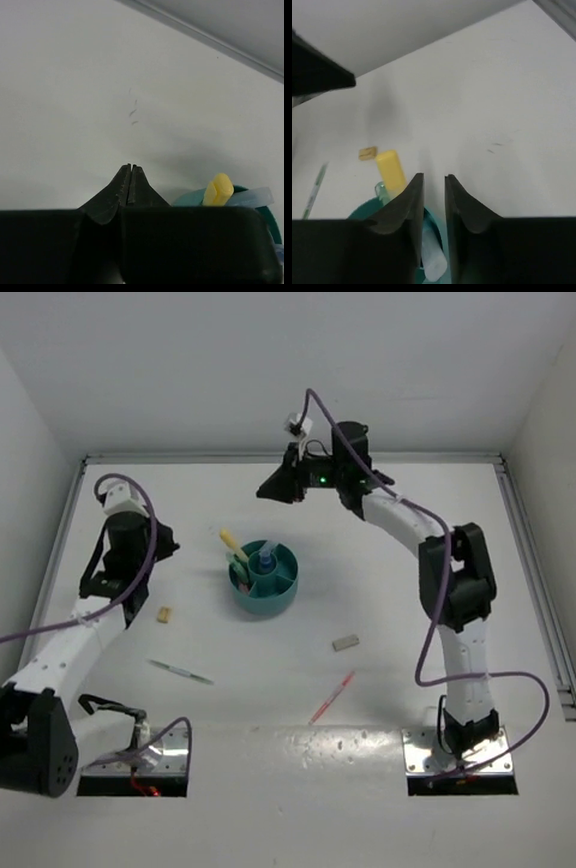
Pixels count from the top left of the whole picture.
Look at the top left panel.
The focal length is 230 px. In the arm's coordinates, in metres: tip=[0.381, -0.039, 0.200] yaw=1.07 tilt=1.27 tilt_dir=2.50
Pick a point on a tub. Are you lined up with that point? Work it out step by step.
Tub: pixel (271, 221)
Spot straight below the gripper: (81, 203)
Offset right in the image ≈ 0.240 m
Offset up in the image ≈ -0.027 m
Image right, in the arm's axes = (cos(yaw), sin(yaw)) = (cos(1.07), sin(1.07)) = (0.480, 0.877)
Image up, in the arm's axes = (-sin(yaw), cos(yaw)) = (-0.877, 0.480)
Move = offset right × image right + offset up × image up = 0.240 × (0.480, 0.877) + (-0.027) × (-0.877, 0.480) = (0.139, 0.198) m
New position = tip + move = (0.381, -0.039) + (0.139, 0.198) = (0.520, 0.159) m
Length of the move = √(0.139² + 0.198²) = 0.242 m
Lined up (within 0.02 m)? 0.242 ≥ 0.02, so no
